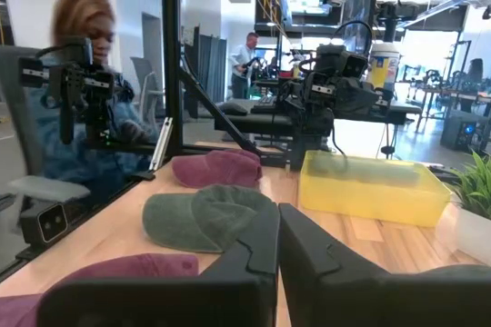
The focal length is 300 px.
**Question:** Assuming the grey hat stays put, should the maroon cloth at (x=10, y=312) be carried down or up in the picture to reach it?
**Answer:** up

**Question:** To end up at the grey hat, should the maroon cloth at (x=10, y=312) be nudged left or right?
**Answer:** right

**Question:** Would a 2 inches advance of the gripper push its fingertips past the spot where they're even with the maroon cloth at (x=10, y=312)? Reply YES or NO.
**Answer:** NO

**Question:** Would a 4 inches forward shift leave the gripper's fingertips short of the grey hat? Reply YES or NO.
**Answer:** YES

